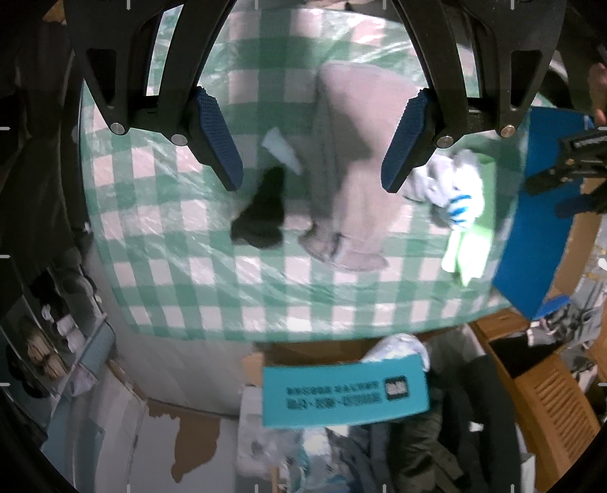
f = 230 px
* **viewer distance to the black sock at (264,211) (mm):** 217
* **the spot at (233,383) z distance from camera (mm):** 988
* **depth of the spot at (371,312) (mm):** 309
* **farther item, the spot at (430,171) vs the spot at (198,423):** spot at (198,423)
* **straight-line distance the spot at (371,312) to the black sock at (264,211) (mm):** 199
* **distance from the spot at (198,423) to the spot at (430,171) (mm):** 1713
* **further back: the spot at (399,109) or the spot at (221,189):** spot at (221,189)
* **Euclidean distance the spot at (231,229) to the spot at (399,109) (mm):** 203
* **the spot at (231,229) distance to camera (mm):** 229
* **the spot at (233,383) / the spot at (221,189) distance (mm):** 1104
